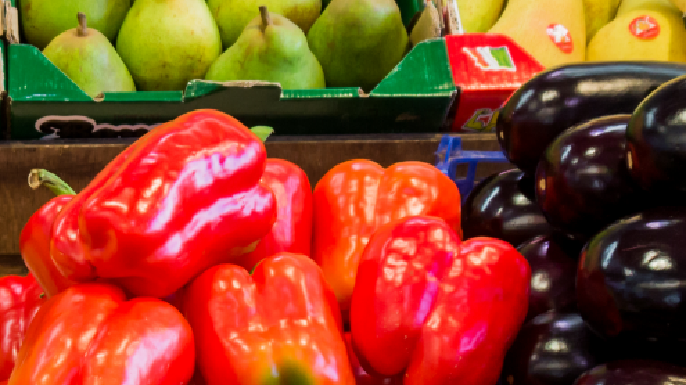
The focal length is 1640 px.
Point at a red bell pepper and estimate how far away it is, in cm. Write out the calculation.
Location: (158, 209)
Edges: (32, 267), (264, 164)
Size in the image = sqrt((264 - 32)**2 + (267 - 164)**2) = 254 px
True size ~ 12.3 cm
Distance from the camera = focal length * true size / size in the image = 1640 * 12.3 / 254 = 79.4 cm
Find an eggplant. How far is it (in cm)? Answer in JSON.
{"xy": [574, 101], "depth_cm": 84.9}
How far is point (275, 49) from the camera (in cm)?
107.6
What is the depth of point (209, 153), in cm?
80.6
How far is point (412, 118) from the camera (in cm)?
108.3
